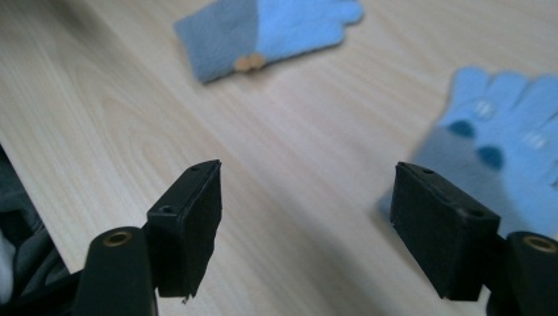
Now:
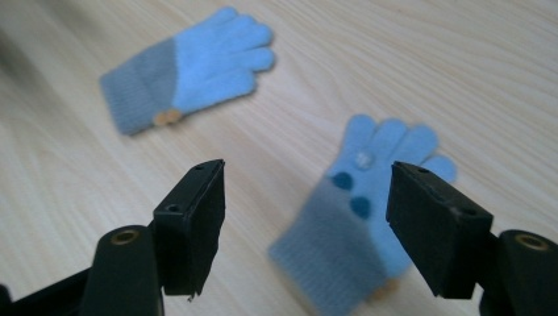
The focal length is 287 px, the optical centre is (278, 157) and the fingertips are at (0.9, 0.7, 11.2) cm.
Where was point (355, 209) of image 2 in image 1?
[484, 159]
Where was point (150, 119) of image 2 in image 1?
[231, 63]
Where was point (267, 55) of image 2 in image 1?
[356, 8]
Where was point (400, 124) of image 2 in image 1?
[518, 76]
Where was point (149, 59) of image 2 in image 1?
[229, 6]
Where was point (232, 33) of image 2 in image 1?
out of view
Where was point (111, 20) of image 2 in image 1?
out of view
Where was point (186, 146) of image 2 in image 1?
[268, 96]
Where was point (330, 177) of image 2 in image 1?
[444, 126]
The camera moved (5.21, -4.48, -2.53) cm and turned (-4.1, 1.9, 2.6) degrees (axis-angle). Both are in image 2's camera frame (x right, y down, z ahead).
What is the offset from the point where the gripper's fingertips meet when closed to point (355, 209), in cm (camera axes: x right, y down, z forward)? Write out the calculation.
Same point in image 1: (484, 159)
Lens distortion: small
With the camera's turn undone = (484, 159) rotated by (4.1, -1.9, -2.6) degrees = (470, 130)
Shift in x = 470 - 355 = 115 px
Pixels from centre = 470 - 278 = 192 px
Depth = (focal length × move right - pixels from centre × move ahead) / shift = (287 × 5.21 - 192 × (-2.53)) / 115 = (1495.27 - (-485.76)) / 115 = 1981.03 / 115 = 17.2 cm
Right of the camera = (x - centre x) × depth / focal length = (355 - 278) × 17.2 / 287 = 4.6 cm
Down from the camera = (y - centre y) × depth / focal length = (209 - 157) × 17.2 / 287 = 3.1 cm
From the fingertips = (right, down, depth) - fingertips = (4.6, 3.1, 17.2) - (0.9, 0.7, 11.2) = (3.7, 2.4, 6.0) cm
If I closed now, would that point be between the fingertips? no
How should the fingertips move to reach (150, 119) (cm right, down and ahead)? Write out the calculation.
Same point in image 1: (231, 63)
Lens distortion: small
With the camera's turn undone = (231, 63) rotated by (4.1, -1.9, -2.6) degrees = (215, 42)
Shift in y = 42 - 119 = -77 px
Pixels from centre = 42 - 157 = -115 px
Depth = (focal length × move down - pixels from centre × move ahead) / shift = (287 × (-4.48) - (-115) × (-2.53)) / (-77) = (-1285.76 - 290.95) / (-77) = -1576.71 / (-77) = 20.5 cm
Right of the camera = (x - centre x) × depth / focal length = (150 - 278) × 20.5 / 287 = -9.1 cm
Down from the camera = (y - centre y) × depth / focal length = (119 - 157) × 20.5 / 287 = -2.7 cm
From the fingertips = (right, down, depth) - fingertips = (-9.1, -2.7, 20.5) - (0.9, 0.7, 11.2) = (-10.0, -3.4, 9.3) cm
If I closed now, would that point be between the fingertips? no
